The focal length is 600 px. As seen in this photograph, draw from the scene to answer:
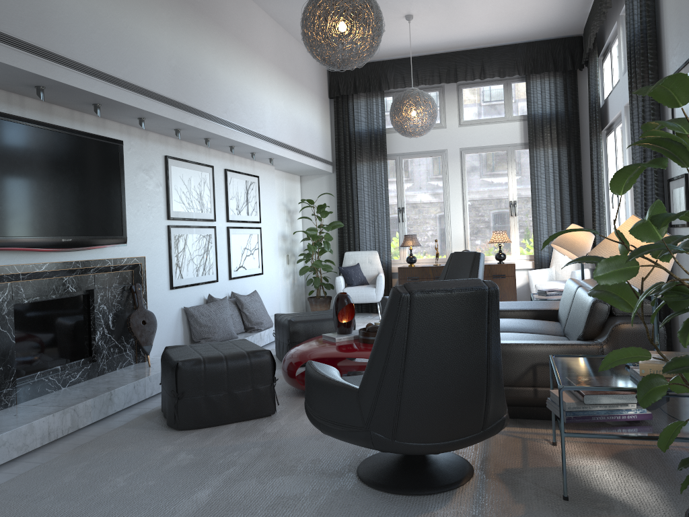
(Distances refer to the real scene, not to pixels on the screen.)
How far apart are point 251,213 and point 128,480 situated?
4.04 metres

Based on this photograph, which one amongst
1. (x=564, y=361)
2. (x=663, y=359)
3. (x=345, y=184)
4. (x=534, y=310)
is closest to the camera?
(x=663, y=359)

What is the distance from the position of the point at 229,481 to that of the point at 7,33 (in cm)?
233

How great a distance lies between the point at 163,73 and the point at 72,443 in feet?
8.08

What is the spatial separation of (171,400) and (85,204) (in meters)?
1.40

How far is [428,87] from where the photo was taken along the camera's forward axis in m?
7.76

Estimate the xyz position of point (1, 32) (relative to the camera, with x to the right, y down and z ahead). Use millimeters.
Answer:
(-1633, -961, 2840)

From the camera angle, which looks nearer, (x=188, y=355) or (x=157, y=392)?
(x=188, y=355)

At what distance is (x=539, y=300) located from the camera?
15.9ft

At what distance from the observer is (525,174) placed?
293 inches

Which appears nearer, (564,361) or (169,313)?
(564,361)

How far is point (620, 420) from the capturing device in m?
2.22

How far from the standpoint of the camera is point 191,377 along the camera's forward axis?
10.4ft

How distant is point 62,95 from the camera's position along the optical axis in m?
3.49

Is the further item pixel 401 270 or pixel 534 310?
pixel 401 270

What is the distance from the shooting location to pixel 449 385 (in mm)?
2053

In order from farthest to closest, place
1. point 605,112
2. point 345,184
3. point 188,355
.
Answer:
1. point 345,184
2. point 605,112
3. point 188,355

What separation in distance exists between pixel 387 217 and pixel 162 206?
3.61 m

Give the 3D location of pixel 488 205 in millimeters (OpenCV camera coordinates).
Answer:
(1833, -367, 7574)

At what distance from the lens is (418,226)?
781 centimetres

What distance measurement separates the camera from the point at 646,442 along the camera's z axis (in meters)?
2.68

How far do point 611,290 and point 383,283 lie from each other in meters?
5.45

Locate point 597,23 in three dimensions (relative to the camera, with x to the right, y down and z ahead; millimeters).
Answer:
(2395, -1997, 5636)
